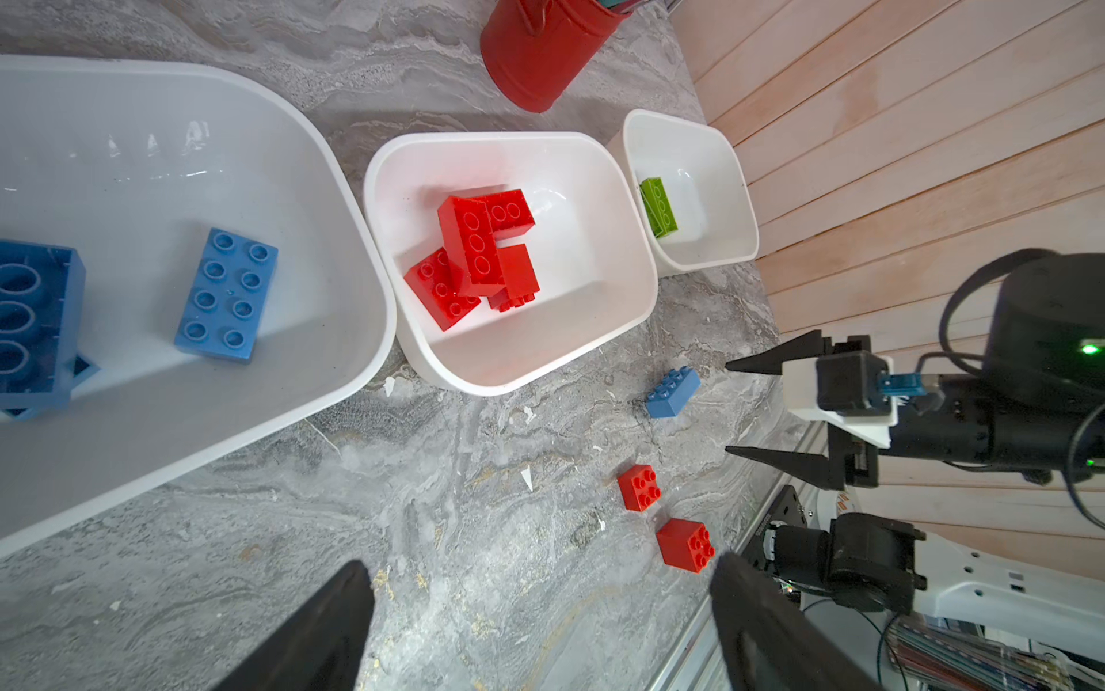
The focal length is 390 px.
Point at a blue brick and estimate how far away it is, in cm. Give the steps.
Location: (224, 308)
Edge pixels: (210, 356), (247, 238)
Span in pixels = sqrt((247 - 210)^2 + (356 - 238)^2) = 124 px
Real span ≈ 6.4 cm
Distance from the camera = focal length * real span / span in pixels = 390 * 6.4 / 124 = 20.1 cm
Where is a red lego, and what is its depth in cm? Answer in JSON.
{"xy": [427, 277], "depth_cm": 27.1}
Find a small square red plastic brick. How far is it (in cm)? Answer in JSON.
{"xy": [685, 536], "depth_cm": 37.1}
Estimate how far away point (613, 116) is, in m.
0.474
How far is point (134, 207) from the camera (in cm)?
20.5
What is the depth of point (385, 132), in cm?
30.0
